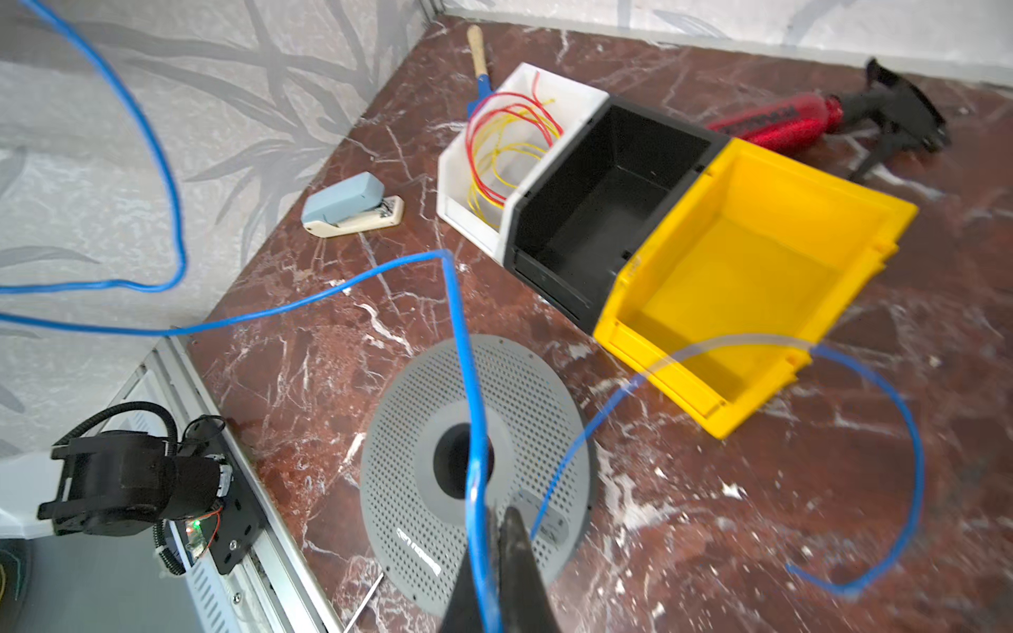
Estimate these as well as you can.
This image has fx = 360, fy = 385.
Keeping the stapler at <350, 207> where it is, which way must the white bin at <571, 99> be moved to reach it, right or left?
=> Left.
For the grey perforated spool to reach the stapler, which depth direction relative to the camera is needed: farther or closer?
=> Farther.
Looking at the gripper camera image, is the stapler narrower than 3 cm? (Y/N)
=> N.
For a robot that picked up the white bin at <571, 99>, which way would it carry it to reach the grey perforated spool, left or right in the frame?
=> Left.
